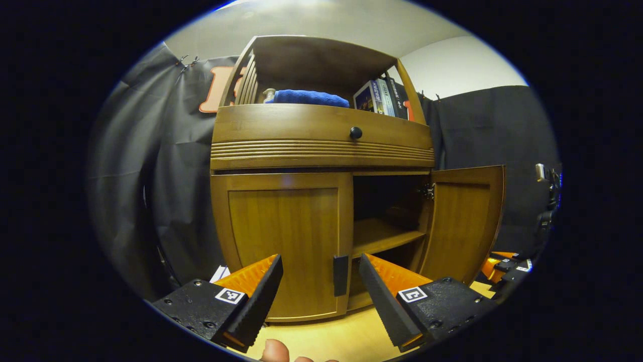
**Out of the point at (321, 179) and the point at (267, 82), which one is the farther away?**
Between the point at (321, 179) and the point at (267, 82), the one lying at greater depth is the point at (267, 82).

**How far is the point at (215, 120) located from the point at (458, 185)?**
The 3D distance between the point at (215, 120) and the point at (458, 185) comes to 54.2 centimetres.

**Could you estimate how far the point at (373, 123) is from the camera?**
The range from the camera to the point at (373, 123) is 31.5 centimetres.

